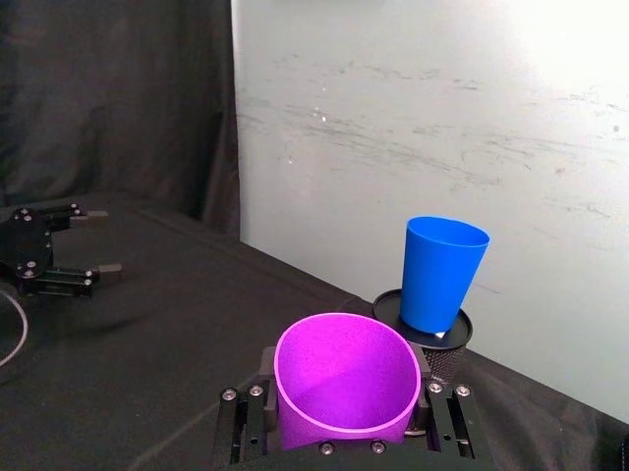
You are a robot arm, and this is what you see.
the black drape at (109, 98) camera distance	738 mm
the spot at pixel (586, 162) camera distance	545 mm
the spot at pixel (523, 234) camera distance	625 mm
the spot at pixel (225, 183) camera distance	980 mm
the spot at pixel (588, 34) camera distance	508 mm
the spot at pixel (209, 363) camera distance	385 mm
